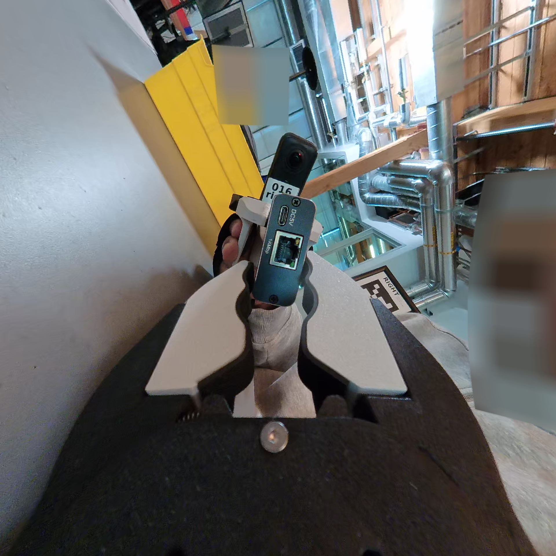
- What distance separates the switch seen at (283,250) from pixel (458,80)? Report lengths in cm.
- roughly 310.3 centimetres
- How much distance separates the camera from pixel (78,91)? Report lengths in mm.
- It's roughly 169 millimetres from the lens.
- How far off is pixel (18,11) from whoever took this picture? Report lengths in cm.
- Somewhere near 14.4 centimetres.
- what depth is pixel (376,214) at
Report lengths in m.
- I'd say 4.592 metres.
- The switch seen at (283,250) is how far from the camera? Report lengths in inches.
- Approximately 4.7 inches.
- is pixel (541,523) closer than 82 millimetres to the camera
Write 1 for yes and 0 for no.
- 0
